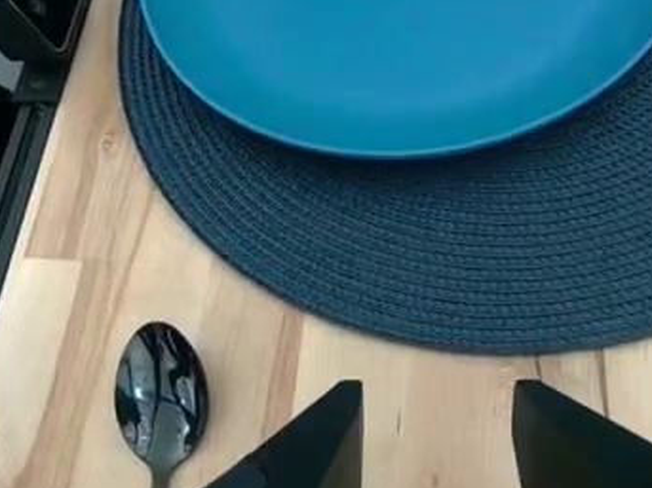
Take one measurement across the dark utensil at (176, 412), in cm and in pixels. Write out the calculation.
Actual size ~ 3.3 cm
Opposite edges: (122, 430), (207, 403)
Size in pixels = sqrt((207 - 122)**2 + (430 - 403)**2) = 89 px
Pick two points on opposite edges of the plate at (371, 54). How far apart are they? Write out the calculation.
Actual size ~ 21.2 cm
Opposite edges: (162, 54), (643, 54)
Size in pixels = 643 - 162 = 481 px
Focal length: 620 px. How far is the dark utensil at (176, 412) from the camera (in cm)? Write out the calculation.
Depth = focal length * actual size / size in pixels = 620 * 3.3 / 89 = 23.0 cm
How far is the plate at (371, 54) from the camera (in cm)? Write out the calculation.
Depth = focal length * actual size / size in pixels = 620 * 21.2 / 481 = 27.3 cm
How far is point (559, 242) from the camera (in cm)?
25.2
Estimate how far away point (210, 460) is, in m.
0.24
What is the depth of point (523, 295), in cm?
24.6
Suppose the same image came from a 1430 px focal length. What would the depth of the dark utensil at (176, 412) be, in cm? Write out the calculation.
Depth = focal length * actual size / size in pixels = 1430 * 3.3 / 89 = 53.0 cm
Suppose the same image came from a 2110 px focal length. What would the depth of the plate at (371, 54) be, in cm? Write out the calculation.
Depth = focal length * actual size / size in pixels = 2110 * 21.2 / 481 = 93.0 cm
